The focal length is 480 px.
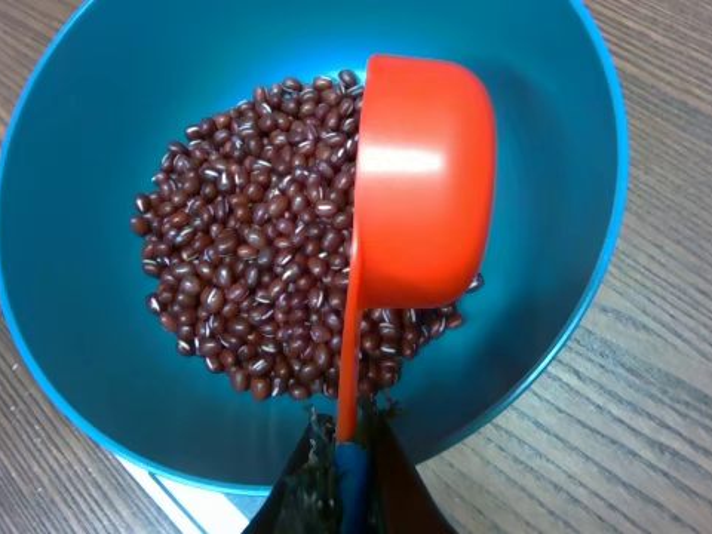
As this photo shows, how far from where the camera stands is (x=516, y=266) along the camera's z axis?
15.3cm

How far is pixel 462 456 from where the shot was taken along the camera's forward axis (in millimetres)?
192

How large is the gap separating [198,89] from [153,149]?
0.029 metres

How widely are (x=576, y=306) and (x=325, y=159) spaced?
0.102 m

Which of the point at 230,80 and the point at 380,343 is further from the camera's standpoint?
the point at 230,80

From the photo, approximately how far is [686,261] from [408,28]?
0.146 metres

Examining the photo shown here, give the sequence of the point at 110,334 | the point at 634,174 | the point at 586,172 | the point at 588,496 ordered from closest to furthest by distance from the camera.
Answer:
the point at 586,172 → the point at 110,334 → the point at 588,496 → the point at 634,174

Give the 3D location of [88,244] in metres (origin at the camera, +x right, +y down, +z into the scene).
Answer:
(-0.088, -0.008, 0.159)

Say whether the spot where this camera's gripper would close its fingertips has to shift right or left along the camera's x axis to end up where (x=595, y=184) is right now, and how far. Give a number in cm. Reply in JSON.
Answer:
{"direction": "right", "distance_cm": 5.7}

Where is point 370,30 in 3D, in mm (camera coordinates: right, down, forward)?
(5, -86, 173)

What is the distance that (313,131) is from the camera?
18.0cm

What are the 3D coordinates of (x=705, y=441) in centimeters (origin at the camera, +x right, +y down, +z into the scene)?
(13.2, 6.6, 17.9)

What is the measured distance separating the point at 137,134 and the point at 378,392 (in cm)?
12.6

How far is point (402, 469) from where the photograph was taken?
0.069m

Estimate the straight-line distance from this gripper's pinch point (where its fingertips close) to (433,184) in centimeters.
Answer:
5.3

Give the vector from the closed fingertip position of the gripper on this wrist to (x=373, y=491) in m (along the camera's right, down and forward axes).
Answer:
(0.001, -0.002, -0.026)

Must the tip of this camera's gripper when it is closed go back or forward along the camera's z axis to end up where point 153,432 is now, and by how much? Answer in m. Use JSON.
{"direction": "forward", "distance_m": 0.026}

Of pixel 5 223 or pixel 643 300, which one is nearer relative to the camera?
pixel 5 223

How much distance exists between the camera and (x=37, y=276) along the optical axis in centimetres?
13.9

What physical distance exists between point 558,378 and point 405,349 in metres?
0.076

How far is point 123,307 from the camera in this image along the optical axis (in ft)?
0.534

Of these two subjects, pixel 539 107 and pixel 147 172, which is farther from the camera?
pixel 147 172

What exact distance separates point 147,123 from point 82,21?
0.038m

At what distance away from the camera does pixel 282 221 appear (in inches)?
6.48

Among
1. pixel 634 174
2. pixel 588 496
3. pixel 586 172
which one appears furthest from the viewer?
pixel 634 174

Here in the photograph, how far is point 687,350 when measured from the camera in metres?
0.187

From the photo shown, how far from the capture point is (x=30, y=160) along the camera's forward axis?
0.471ft
